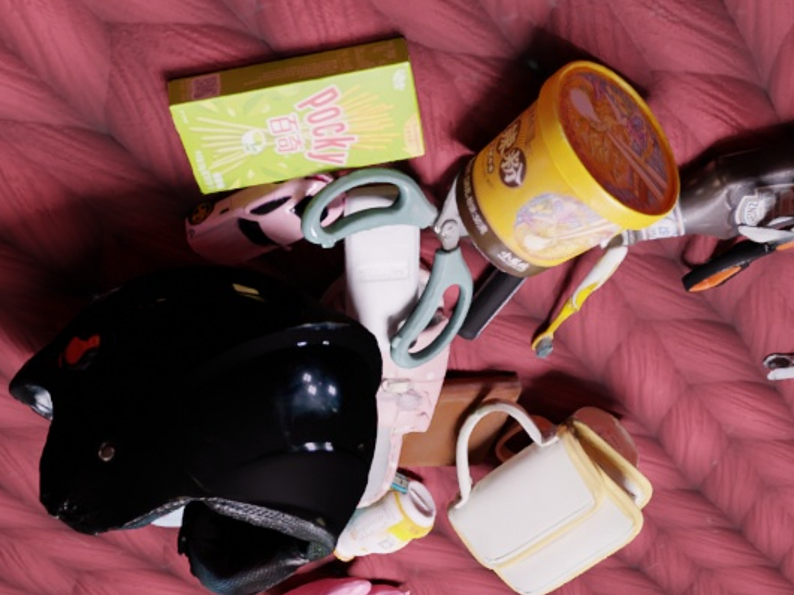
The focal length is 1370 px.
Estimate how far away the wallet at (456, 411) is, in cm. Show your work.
Opposite edges: (399, 465), (517, 376)
Actual span across the line of sight ≈ 13.3 cm
Span in pixels = √((517 − 399)² + (465 − 376)²) = 148 px
Depth = focal length × actual span ÷ span in pixels = 1370 × 13.3 ÷ 148 = 123.1 cm
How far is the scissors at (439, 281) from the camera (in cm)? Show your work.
Opposite edges: (334, 179), (451, 342)
Actual span across the line of sight ≈ 14.5 cm
Span in pixels = √((451 − 334)² + (342 − 179)²) = 201 px
Depth = focal length × actual span ÷ span in pixels = 1370 × 14.5 ÷ 201 = 98.8 cm
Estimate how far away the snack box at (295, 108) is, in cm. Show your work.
Opposite edges: (178, 137), (416, 92)
Actual span across the line of sight ≈ 16.0 cm
Span in pixels = √((416 − 178)² + (137 − 92)²) = 242 px
Depth = focal length × actual span ÷ span in pixels = 1370 × 16.0 ÷ 242 = 90.6 cm
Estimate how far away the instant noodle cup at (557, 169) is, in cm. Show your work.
Opposite edges: (616, 73), (446, 247)
Actual span across the line of sight ≈ 16.5 cm
Span in pixels = √((616 − 446)² + (247 − 73)²) = 243 px
Depth = focal length × actual span ÷ span in pixels = 1370 × 16.5 ÷ 243 = 93.0 cm
